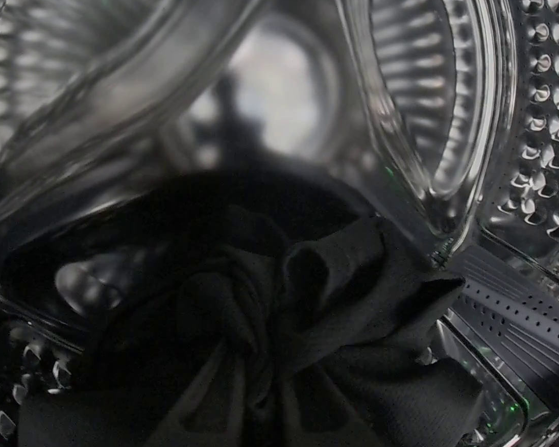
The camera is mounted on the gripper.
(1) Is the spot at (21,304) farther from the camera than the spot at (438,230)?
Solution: No
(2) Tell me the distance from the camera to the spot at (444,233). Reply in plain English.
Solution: It's roughly 25.2 cm from the lens.
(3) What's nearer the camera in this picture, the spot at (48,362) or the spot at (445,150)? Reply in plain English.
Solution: Going with the spot at (48,362).
